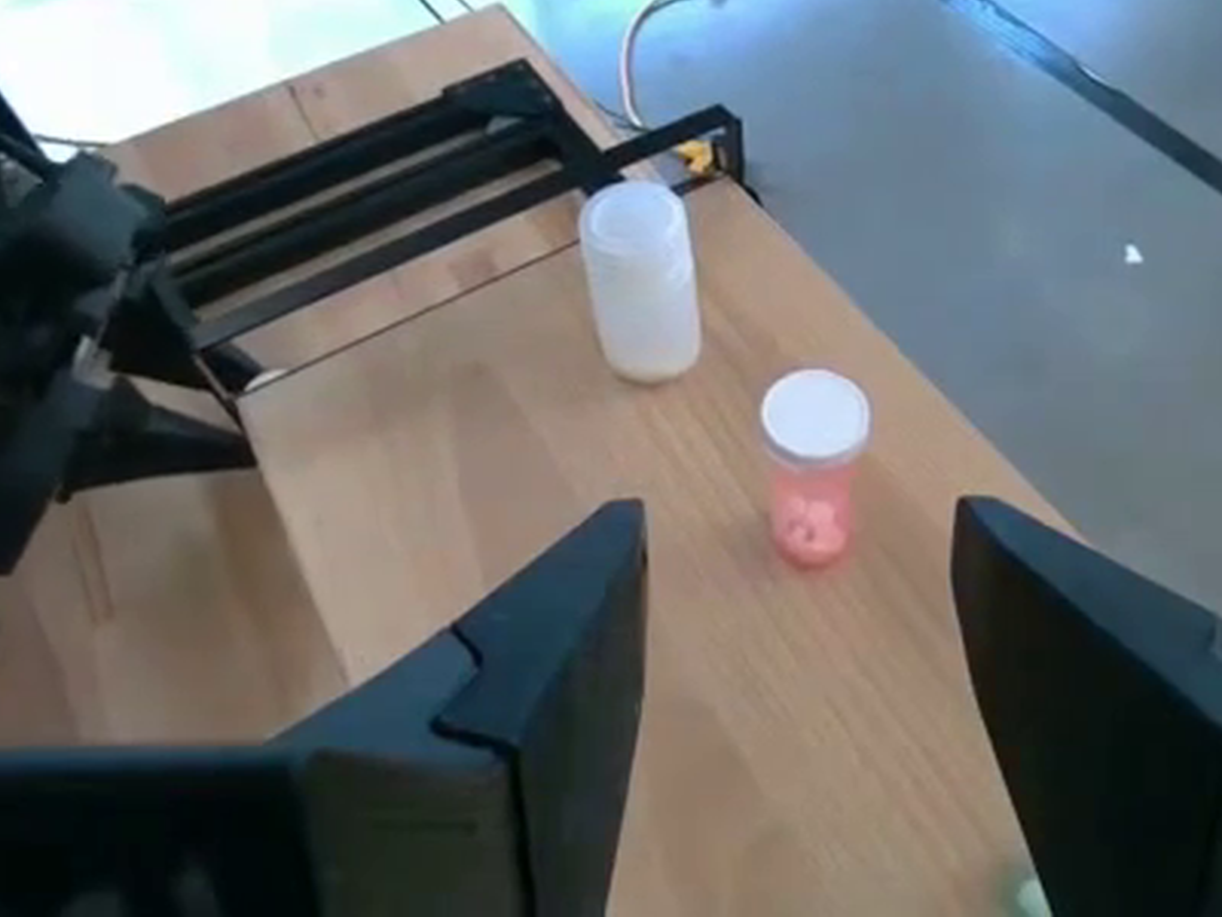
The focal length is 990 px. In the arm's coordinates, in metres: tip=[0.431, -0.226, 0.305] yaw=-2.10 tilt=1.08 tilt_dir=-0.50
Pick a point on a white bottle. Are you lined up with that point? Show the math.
White bottle: at (640, 279)
Where the gripper would land if it went straight down: (806, 907)
Error right in the image ~ -0.042 m
Error up in the image ~ 0.155 m
Image right, in the arm's axes = (cos(yaw), sin(yaw)) = (cos(-2.10), sin(-2.10)) = (-0.505, -0.863)
Image up, in the arm's axes = (-sin(yaw), cos(yaw)) = (0.863, -0.505)
Move = error right * image right + error up * image up = -0.042 * (-0.505, -0.863) + 0.155 * (0.863, -0.505) = (0.155, -0.042) m
Target = tip + move = (0.431, -0.226) + (0.155, -0.042) = (0.586, -0.268) m
Length of the move = sqrt(0.155**2 + (-0.042)**2) = 0.161 m
Lined up (within 0.02 m)? 0.161 >= 0.02, so no
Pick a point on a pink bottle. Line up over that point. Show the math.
Pink bottle: at (814, 466)
Where the gripper would land if it went straight down: (806, 907)
Error right in the image ~ 0.006 m
Error up in the image ~ 0.083 m
Image right, in the arm's axes = (cos(yaw), sin(yaw)) = (cos(-2.10), sin(-2.10)) = (-0.505, -0.863)
Image up, in the arm's axes = (-sin(yaw), cos(yaw)) = (0.863, -0.505)
Move = error right * image right + error up * image up = 0.006 * (-0.505, -0.863) + 0.083 * (0.863, -0.505) = (0.069, -0.047) m
Target = tip + move = (0.431, -0.226) + (0.069, -0.047) = (0.500, -0.273) m
Length of the move = sqrt(0.069**2 + (-0.047)**2) = 0.083 m
Lined up before moving (within 0.02 m)? 0.083 >= 0.02, so no
